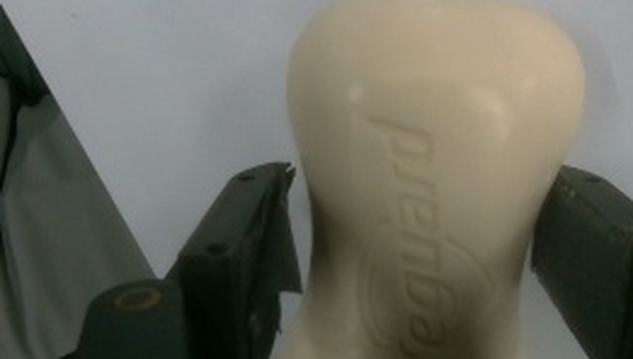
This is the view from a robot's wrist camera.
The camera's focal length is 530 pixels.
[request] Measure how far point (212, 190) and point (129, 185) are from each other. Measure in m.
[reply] 0.020m
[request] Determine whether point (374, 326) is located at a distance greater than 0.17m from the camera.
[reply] no
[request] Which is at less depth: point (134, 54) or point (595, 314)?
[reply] point (595, 314)
